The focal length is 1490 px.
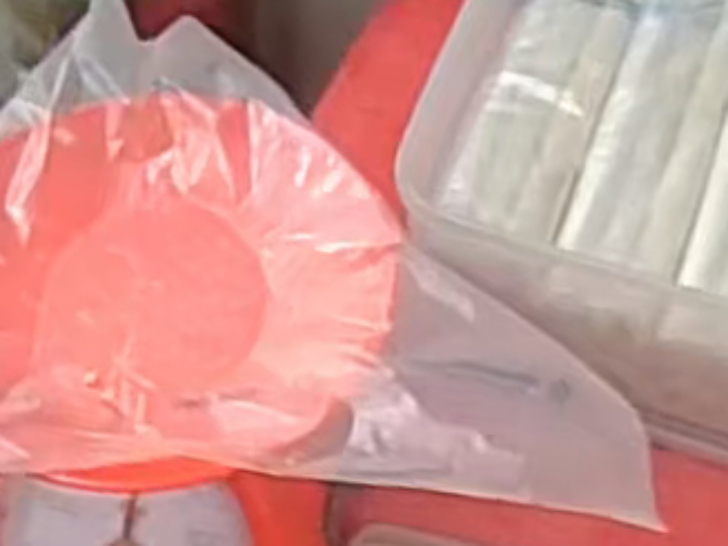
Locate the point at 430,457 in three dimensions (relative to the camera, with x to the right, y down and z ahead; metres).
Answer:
(0.021, 0.059, 0.475)

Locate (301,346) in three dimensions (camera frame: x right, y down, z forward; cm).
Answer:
(-2.1, 2.5, 50.7)

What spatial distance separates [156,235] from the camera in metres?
0.55

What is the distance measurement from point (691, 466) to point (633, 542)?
4.6 centimetres

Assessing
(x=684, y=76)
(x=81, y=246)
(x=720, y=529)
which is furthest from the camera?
(x=684, y=76)

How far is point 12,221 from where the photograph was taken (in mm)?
545

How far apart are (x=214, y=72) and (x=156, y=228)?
6.9cm

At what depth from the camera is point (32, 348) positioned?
51.5 centimetres

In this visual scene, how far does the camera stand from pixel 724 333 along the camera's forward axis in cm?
61.2

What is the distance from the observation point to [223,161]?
562 mm

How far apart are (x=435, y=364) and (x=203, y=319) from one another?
0.283 feet

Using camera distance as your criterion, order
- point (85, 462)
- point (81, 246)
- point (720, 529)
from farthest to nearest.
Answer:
point (720, 529) > point (81, 246) > point (85, 462)

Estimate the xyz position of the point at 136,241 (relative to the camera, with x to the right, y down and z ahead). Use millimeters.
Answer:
(-83, -11, 548)

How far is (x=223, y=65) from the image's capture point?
0.58m

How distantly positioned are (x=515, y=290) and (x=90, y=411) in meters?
0.21

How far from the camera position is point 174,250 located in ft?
1.79

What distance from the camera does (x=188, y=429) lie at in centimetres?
49.4

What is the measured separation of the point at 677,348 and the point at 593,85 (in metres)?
0.15

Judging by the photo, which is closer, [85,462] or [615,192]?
[85,462]

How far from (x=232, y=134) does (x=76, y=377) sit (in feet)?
0.38

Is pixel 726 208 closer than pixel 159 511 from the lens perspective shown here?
No

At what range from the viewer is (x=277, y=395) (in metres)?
0.50
